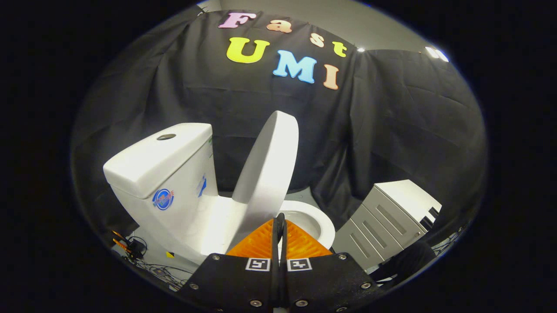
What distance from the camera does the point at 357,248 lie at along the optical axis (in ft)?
1.56

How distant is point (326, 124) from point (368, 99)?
47.9 centimetres

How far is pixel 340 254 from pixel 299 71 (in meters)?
1.20

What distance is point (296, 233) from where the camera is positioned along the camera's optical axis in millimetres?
112

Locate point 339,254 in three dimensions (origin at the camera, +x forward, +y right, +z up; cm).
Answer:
(6.8, 3.7, -6.9)

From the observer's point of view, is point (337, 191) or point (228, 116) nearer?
point (228, 116)

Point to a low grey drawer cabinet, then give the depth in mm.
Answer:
[387, 217], 386 mm

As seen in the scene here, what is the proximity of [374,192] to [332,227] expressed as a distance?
0.773 feet

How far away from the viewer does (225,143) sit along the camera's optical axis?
91.2 cm

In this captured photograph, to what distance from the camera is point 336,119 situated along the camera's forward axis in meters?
1.15

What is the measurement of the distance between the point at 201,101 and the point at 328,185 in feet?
4.11

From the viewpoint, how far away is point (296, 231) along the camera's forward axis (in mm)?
116

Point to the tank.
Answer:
[161, 161]

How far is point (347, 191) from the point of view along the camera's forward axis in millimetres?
1135

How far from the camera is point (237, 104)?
833mm

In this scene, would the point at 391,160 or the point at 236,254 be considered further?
the point at 391,160

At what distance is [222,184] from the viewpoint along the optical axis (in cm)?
103.5

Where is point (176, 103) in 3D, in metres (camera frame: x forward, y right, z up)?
(0.650, -0.687, 0.437)
